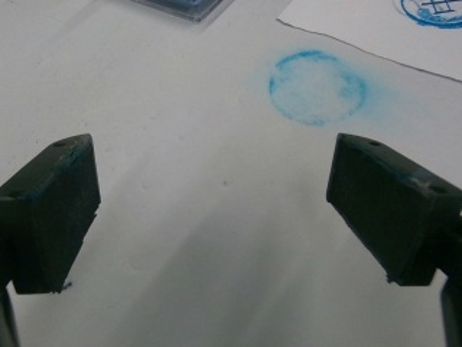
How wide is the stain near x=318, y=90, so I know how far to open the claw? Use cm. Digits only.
4.7

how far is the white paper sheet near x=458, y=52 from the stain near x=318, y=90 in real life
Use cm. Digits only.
6.9

